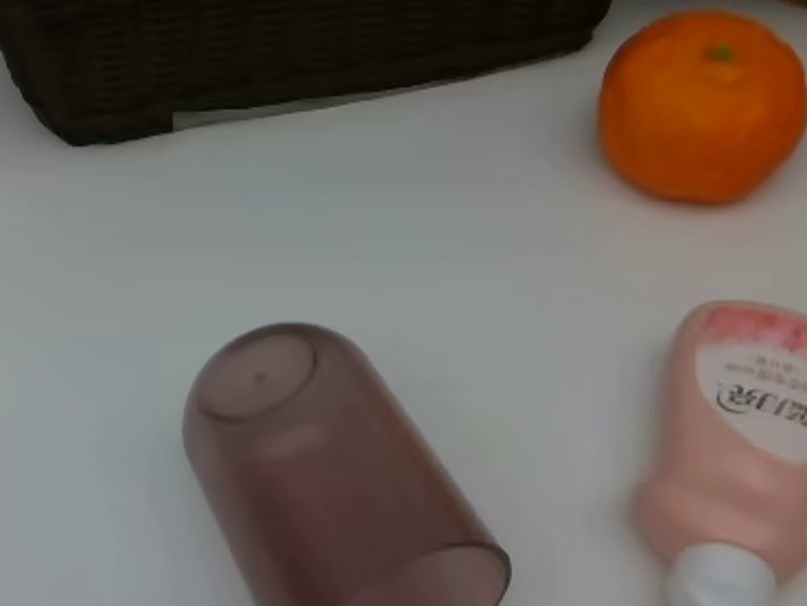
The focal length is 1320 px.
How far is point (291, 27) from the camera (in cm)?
47.0
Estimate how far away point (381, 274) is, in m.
0.457
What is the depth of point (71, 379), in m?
0.431
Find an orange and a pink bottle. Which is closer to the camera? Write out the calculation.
Orange: pixel (703, 101), depth ≈ 43.8 cm
Pink bottle: pixel (762, 375), depth ≈ 37.4 cm
Comparison: 37.4 < 43.8
Closer: pink bottle
